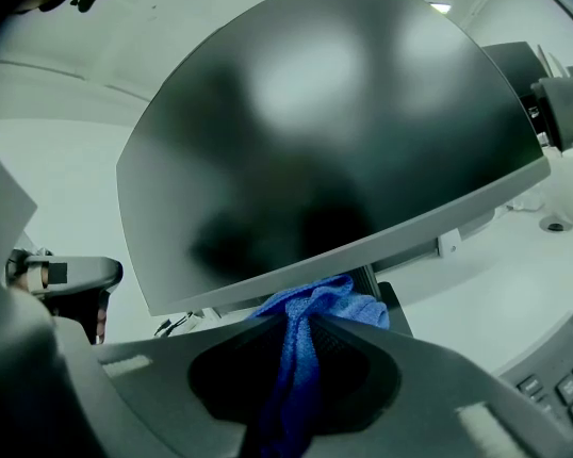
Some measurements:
**The spot at x=277, y=99: less than 20 centimetres from camera?**
yes

**closer to camera: the spot at x=329, y=132 or the spot at x=219, y=163? Tell me briefly.**
Going with the spot at x=329, y=132.

**Check whether the distance from the camera to the spot at x=444, y=300 is below 30 centimetres.**
yes

